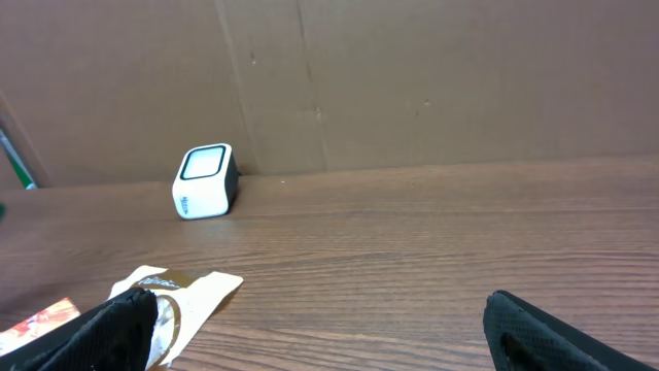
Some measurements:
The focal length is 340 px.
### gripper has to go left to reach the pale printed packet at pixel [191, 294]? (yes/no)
Yes

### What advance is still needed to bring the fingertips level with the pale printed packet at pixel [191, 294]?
Approximately 228 millimetres

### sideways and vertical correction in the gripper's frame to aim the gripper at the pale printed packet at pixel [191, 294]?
160 millimetres to the left / 208 millimetres down

